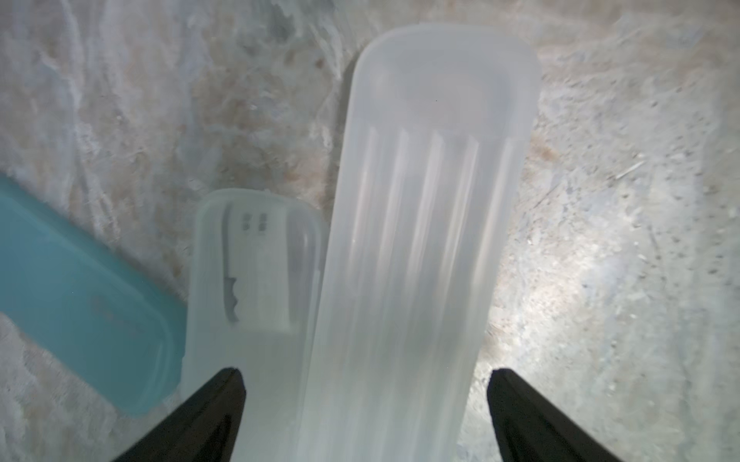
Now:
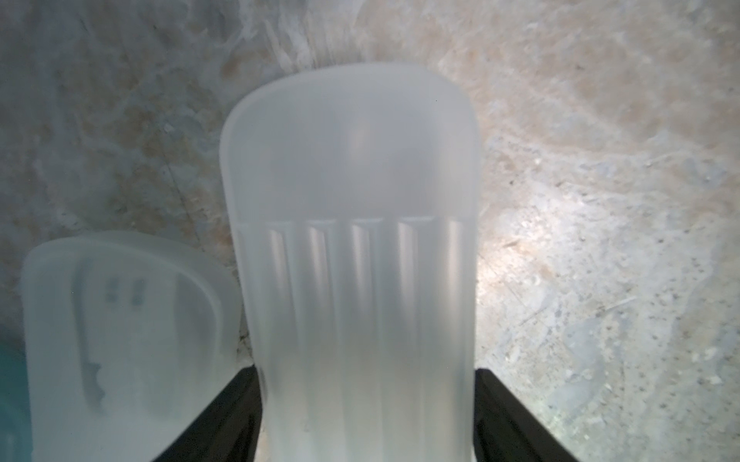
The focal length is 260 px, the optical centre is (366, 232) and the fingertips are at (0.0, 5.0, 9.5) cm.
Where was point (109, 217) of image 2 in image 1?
[217, 177]
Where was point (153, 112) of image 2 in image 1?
[244, 99]
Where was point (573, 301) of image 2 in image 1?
[581, 176]
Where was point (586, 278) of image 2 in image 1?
[588, 152]
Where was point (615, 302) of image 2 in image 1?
[624, 169]
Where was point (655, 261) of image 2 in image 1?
[654, 124]
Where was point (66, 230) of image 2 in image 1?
[192, 191]
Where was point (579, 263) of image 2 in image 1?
[578, 141]
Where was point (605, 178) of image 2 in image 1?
[583, 63]
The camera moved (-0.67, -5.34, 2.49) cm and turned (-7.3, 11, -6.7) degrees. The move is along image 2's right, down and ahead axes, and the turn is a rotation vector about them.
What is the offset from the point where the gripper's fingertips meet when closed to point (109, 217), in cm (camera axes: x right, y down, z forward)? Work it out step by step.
In image 1: (217, 177)
Lens distortion: small
Without the rotation = (217, 177) rotated by (7.3, -11, 6.7) degrees = (144, 106)
Disparity in y = 106 - 217 = -111 px
Pixels from centre = 106 - 232 = -126 px
Depth = (focal length × move down - pixels from centre × move ahead) / disparity = (260 × (-5.34) - (-126) × 2.49) / (-111) = (-1388.4 - (-313.74)) / (-111) = -1074.66 / (-111) = 9.7 cm
Right of the camera = (x - centre x) × depth / focal length = (109 - 366) × 9.7 / 260 = -9.6 cm
Down from the camera = (y - centre y) × depth / focal length = (217 - 232) × 9.7 / 260 = -0.6 cm
Offset = (right, down, depth) - fingertips = (-9.6, -0.6, 9.7) - (0.0, 5.0, 9.5) = (-9.6, -5.6, 0.2) cm
Would the fingertips close on that exact spot? no
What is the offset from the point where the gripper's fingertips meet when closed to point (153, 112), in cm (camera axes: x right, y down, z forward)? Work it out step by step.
In image 1: (244, 99)
Lens distortion: small
Without the rotation = (244, 99) rotated by (7.3, -11, 6.7) degrees = (184, 14)
Disparity in y = 14 - 112 = -98 px
Pixels from centre = 14 - 232 = -218 px
Depth = (focal length × move down - pixels from centre × move ahead) / disparity = (260 × (-5.34) - (-218) × 2.49) / (-98) = (-1388.4 - (-542.82)) / (-98) = -845.58 / (-98) = 8.6 cm
Right of the camera ≈ -7.1 cm
Down from the camera ≈ -3.8 cm
Offset = (right, down, depth) - fingertips = (-7.1, -3.8, 8.6) - (0.0, 5.0, 9.5) = (-7.1, -8.8, -0.9) cm
Would the fingertips close on that exact spot? no
